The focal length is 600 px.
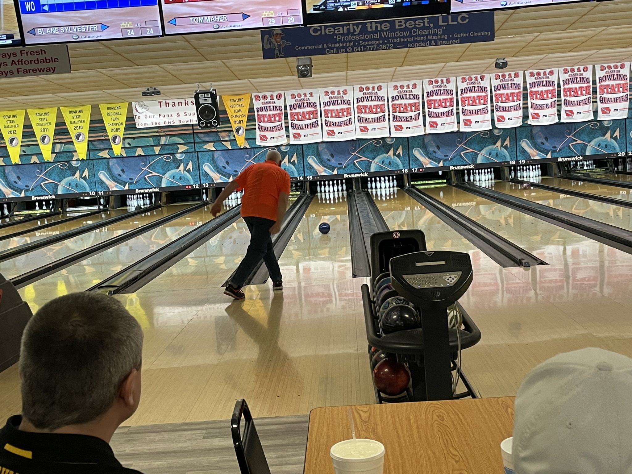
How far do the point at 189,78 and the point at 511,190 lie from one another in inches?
262

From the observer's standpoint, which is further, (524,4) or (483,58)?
(483,58)

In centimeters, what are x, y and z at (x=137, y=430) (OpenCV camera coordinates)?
(-78, 85, 262)

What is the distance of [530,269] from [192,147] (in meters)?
9.41

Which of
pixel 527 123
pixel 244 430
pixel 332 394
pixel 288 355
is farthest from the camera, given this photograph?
pixel 527 123

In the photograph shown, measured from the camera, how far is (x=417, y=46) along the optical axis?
3973mm

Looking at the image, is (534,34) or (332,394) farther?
(534,34)

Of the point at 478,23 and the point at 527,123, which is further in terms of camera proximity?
the point at 527,123

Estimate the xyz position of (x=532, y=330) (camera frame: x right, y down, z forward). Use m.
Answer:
(1.29, 0.56, 3.55)

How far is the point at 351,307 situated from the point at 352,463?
3323 mm

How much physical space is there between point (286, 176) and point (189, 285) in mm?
1457

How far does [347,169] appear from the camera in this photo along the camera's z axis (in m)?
13.0

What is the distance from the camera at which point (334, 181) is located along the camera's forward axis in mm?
14117

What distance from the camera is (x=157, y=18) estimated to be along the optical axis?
13.0 feet

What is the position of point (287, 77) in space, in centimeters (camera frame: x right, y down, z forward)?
(-46, -255, 952)

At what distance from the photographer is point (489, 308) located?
13.3ft

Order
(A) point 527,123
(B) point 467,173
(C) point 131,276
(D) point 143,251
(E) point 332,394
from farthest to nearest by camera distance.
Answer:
(B) point 467,173
(A) point 527,123
(D) point 143,251
(C) point 131,276
(E) point 332,394

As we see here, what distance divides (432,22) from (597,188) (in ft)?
26.1

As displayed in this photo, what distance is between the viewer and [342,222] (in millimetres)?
9008

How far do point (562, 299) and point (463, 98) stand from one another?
24.7 ft

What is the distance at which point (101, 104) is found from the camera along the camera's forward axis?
421 inches

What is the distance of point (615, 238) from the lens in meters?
6.08

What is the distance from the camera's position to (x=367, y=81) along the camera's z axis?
10570mm
